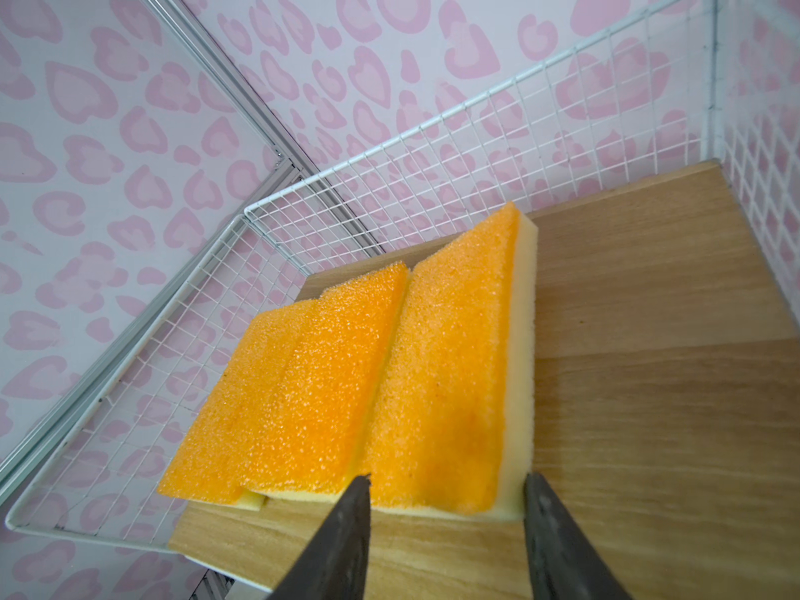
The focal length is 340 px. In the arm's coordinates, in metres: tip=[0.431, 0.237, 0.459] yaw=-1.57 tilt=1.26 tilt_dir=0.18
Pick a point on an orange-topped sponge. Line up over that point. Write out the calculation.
Orange-topped sponge: at (208, 465)
Spot straight below the gripper: (457, 503)
Gap right in the picture: about -0.151 m
Gap up in the picture: about 0.036 m
Picture right, in the arm's axes = (cos(yaw), sin(yaw)) = (cos(-1.57), sin(-1.57)) = (0.001, -1.000)
Picture up, in the arm's axes = (-sin(yaw), cos(yaw)) = (1.000, 0.001)
Move = gap right * picture right + gap up * picture up = -0.151 * (0.001, -1.000) + 0.036 * (1.000, 0.001) = (0.036, 0.151) m
Goal = tip + move = (0.431, 0.237) + (0.036, 0.151) = (0.467, 0.388) m
Distance to move = sqrt(0.036^2 + 0.151^2) = 0.155 m
Already lined up (within 0.02 m)? 0.155 >= 0.02, so no
